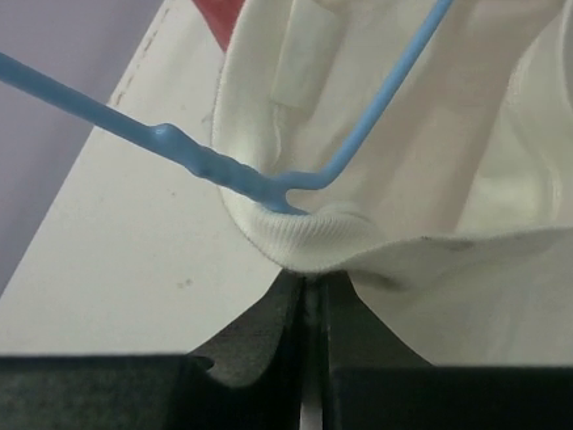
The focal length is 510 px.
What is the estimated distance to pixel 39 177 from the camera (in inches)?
26.67

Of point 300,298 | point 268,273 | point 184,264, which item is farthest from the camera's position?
point 184,264

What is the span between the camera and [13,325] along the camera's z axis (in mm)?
673

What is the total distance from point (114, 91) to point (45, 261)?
0.228 metres

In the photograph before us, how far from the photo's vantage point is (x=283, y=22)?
0.139 metres

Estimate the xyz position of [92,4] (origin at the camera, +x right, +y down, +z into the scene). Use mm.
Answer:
(-223, -244, 608)

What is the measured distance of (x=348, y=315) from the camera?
0.318 feet

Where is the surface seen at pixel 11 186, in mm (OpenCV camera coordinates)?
(-334, -35, 658)

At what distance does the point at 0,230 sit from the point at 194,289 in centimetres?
30.5

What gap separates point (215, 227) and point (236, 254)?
40mm

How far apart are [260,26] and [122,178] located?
514 mm

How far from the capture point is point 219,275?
52.4 centimetres

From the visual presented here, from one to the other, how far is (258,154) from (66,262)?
1.892 feet

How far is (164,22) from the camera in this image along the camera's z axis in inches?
24.67

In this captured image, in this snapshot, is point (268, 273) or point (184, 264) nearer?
point (268, 273)

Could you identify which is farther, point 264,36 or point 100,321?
point 100,321

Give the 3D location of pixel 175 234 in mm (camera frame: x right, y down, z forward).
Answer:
(-118, 20, 563)

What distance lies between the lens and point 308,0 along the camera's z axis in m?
0.139

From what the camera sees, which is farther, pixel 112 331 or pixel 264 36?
pixel 112 331

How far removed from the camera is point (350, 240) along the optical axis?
123 millimetres

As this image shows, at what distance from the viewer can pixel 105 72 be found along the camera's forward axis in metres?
0.662

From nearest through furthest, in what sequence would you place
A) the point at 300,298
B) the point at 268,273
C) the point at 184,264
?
the point at 300,298
the point at 268,273
the point at 184,264

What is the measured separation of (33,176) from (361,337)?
0.673m
